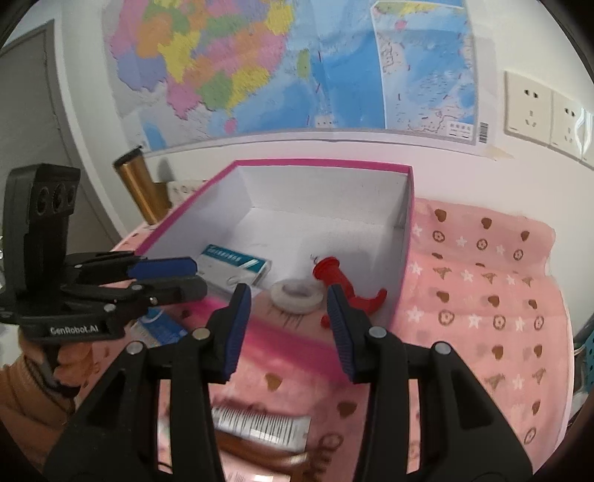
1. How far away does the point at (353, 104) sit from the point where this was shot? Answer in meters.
0.267
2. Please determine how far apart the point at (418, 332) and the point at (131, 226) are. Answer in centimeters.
147.9
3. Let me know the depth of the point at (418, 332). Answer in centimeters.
20.1
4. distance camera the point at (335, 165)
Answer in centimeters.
30.7
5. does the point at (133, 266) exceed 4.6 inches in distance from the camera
Yes.
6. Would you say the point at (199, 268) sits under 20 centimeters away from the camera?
No.
